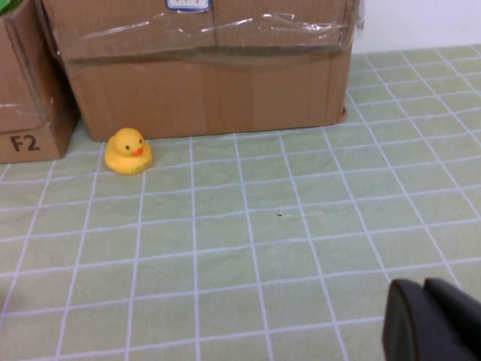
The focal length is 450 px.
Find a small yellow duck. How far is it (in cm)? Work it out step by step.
Location: (128, 156)
Edges: (113, 136), (141, 171)
Size in pixels = √((141 − 113)² + (171 − 136)²) = 45 px
True size ≈ 4.3 cm
Distance from the camera = focal length × true size ÷ size in pixels = 450 × 4.3 ÷ 45 = 43.0 cm
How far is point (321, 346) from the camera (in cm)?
30.7
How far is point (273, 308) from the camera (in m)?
0.332
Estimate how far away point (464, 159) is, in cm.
44.9
